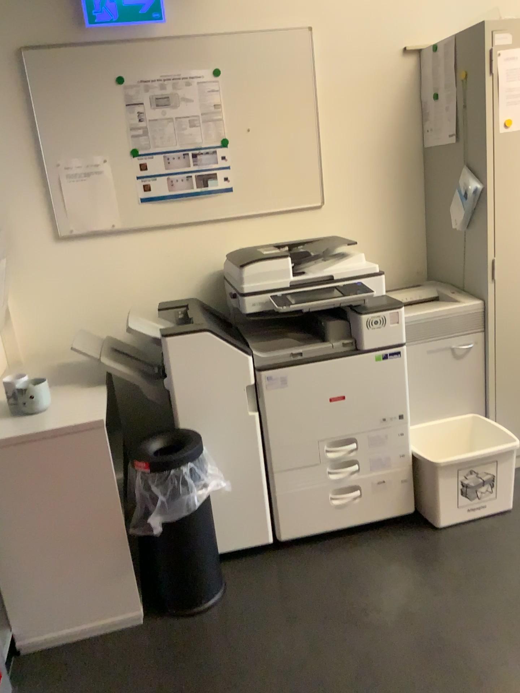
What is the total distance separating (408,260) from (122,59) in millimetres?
1575

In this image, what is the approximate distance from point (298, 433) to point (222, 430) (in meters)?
0.29

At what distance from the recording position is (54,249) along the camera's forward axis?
2.47 m

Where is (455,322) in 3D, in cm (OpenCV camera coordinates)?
(84, -7, 245)

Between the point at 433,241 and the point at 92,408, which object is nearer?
the point at 92,408

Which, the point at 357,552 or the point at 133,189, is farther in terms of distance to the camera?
the point at 133,189

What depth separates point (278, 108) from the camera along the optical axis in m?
2.53

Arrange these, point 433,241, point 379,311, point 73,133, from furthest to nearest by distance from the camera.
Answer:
point 433,241 → point 73,133 → point 379,311

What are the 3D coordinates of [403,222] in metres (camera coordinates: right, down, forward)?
(0.70, -0.57, 2.80)

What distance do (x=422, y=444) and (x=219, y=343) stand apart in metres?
1.06

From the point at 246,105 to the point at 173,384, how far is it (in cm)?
129

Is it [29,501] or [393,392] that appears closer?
[29,501]

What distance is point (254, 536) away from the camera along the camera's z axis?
2252 mm

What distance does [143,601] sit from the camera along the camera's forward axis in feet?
6.68

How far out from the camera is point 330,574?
2127mm

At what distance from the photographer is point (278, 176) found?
2.61 metres

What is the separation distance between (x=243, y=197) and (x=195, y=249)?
0.32 m

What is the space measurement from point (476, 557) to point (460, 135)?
1.70 m

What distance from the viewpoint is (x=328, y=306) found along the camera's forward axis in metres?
2.17

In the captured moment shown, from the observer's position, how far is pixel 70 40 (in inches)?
90.2

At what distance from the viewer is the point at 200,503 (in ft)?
6.47

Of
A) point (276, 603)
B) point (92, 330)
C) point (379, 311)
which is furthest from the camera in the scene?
point (92, 330)

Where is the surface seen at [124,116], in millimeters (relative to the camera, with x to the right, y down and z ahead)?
(-557, -923, 2387)
